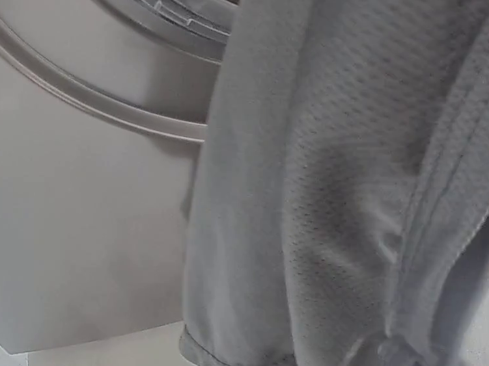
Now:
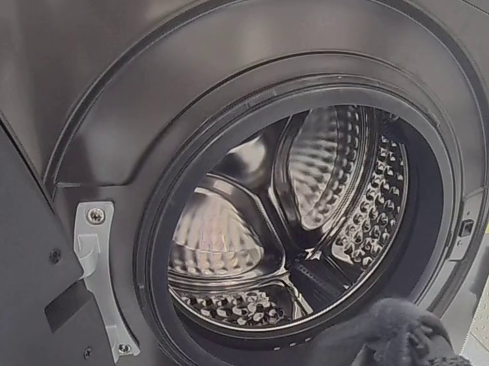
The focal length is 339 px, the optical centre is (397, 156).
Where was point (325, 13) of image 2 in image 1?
out of view
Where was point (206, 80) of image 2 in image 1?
out of view
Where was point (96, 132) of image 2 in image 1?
out of view
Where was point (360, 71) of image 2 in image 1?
out of view
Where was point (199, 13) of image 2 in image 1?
out of view
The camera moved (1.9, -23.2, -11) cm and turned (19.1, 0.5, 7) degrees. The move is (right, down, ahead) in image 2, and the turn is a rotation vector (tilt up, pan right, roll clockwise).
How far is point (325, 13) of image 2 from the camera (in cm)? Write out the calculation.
In image 1: out of view, so can't triangulate
Estimated depth ≈ 22.4 cm
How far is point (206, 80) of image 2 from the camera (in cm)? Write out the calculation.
In image 1: out of view, so can't triangulate
Estimated depth ≈ 18.9 cm
